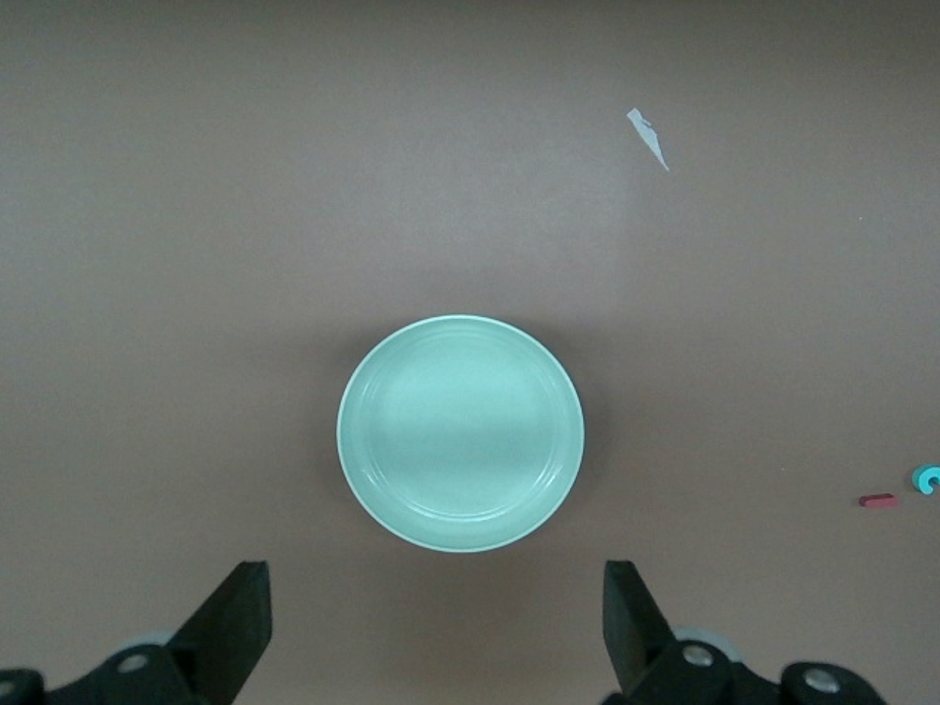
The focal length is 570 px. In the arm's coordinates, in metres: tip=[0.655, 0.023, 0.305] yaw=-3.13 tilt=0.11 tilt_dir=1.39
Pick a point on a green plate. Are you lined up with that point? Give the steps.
Green plate: pixel (458, 435)
Going straight down, the gripper lands at: (469, 361)
Error right in the picture ≈ -0.011 m
Error up in the picture ≈ -0.064 m
Picture right, in the arm's axes = (cos(yaw), sin(yaw)) = (cos(-3.13), sin(-3.13)) = (-1.000, -0.012)
Picture up, in the arm's axes = (-sin(yaw), cos(yaw)) = (0.012, -1.000)
Move = error right · picture right + error up · picture up = -0.011 · (-1.000, -0.012) + (-0.064) · (0.012, -1.000) = (0.010, 0.064) m
Target = tip + move = (0.655, 0.023) + (0.010, 0.064) = (0.665, 0.087) m
Distance to move = √(0.010² + 0.064²) = 0.065 m
Lined up (within 0.02 m)? 0.065 ≥ 0.02, so no
